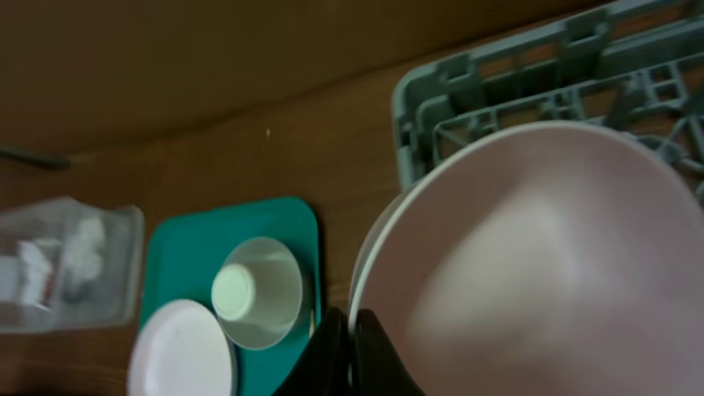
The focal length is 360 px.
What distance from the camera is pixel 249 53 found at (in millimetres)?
419

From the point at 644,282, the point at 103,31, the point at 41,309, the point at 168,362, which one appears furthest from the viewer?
the point at 41,309

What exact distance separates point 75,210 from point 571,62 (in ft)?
2.414

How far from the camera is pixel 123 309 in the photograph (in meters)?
0.552

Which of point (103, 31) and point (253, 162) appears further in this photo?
point (253, 162)

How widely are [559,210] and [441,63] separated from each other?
0.683 ft

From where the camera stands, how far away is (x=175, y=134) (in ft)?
1.976

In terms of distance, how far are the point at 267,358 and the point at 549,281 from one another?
0.369 metres

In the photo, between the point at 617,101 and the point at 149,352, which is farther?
the point at 149,352

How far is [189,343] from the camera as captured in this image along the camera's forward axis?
47.2 cm

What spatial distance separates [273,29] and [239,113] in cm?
19.0

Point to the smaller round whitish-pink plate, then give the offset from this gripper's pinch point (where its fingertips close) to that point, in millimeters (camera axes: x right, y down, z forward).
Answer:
[528,264], offset (68, -9, 38)

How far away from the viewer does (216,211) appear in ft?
1.644

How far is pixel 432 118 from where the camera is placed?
351 millimetres

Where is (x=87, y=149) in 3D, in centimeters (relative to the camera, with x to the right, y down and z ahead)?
(-51.4, -9.4, 69.5)

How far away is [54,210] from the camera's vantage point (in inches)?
22.36

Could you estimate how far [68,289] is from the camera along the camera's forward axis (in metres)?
0.589

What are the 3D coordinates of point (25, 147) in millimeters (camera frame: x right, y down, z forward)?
(-637, -96, 697)
